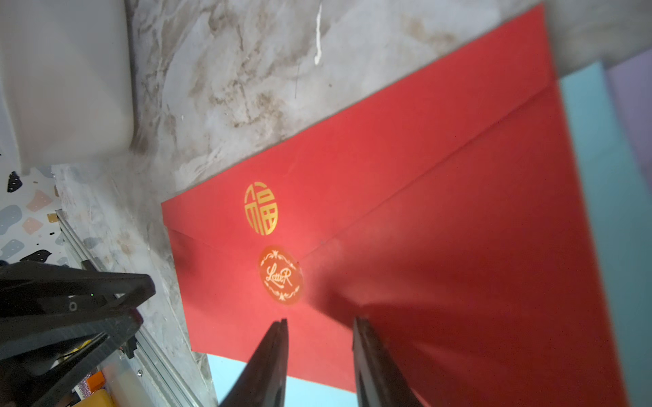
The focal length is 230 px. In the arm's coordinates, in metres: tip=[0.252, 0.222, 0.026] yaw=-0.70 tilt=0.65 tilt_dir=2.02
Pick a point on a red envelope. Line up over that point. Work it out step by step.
Red envelope: pixel (411, 216)
Where the gripper would land: (332, 320)
Error right in the picture: about 0.029 m
Error up in the picture: about 0.049 m
Picture right, in the arm's axes = (cos(yaw), sin(yaw)) = (cos(-0.70), sin(-0.70)) = (0.765, -0.644)
Picture up, in the arm's axes = (-sin(yaw), cos(yaw)) = (0.644, 0.765)
Move = error right * picture right + error up * picture up = 0.029 * (0.765, -0.644) + 0.049 * (0.644, 0.765) = (0.054, 0.019) m
Target = tip + move = (0.252, 0.222) + (0.054, 0.019) = (0.306, 0.241) m
Length of the move = sqrt(0.054^2 + 0.019^2) = 0.057 m
Already lined up (within 0.02 m)? 0.057 >= 0.02, so no
